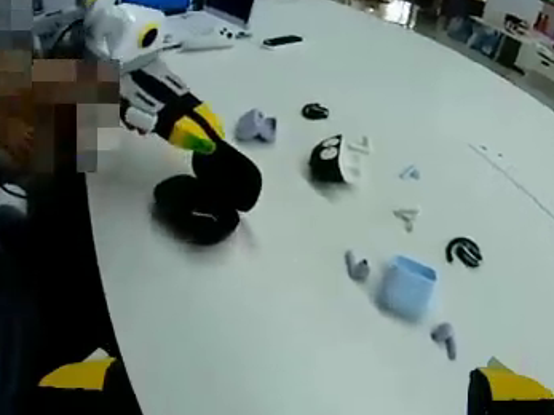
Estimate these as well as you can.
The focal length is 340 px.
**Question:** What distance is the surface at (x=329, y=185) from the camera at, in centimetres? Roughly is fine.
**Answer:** Close to 39 cm.

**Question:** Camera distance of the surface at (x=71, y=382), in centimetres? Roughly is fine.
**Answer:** Around 8 cm.

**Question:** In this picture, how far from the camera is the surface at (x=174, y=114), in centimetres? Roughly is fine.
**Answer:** Approximately 32 cm.

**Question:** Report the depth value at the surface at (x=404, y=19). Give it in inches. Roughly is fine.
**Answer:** 176 in, roughly.

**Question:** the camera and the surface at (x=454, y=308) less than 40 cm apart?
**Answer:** yes

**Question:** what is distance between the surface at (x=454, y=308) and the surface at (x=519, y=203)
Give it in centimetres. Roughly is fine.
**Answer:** The distance is about 25 cm.

